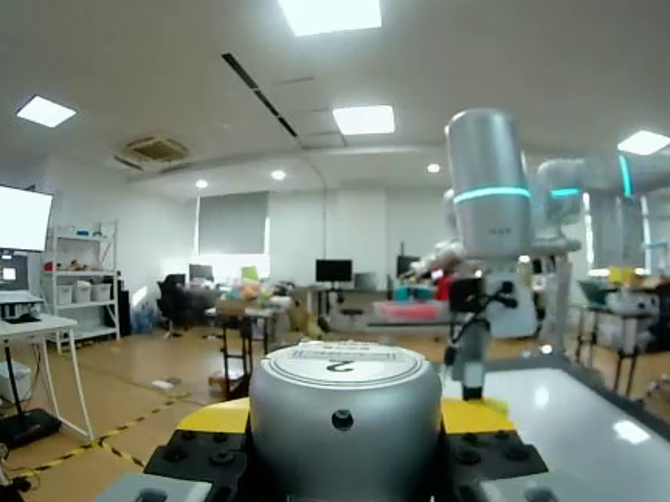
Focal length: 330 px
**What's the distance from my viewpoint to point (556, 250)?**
1.84m

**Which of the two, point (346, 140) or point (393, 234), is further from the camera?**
point (393, 234)

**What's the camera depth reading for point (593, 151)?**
3.40m

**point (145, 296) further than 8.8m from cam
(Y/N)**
N

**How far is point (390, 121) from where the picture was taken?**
3.35m

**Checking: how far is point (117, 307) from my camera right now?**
4.01m

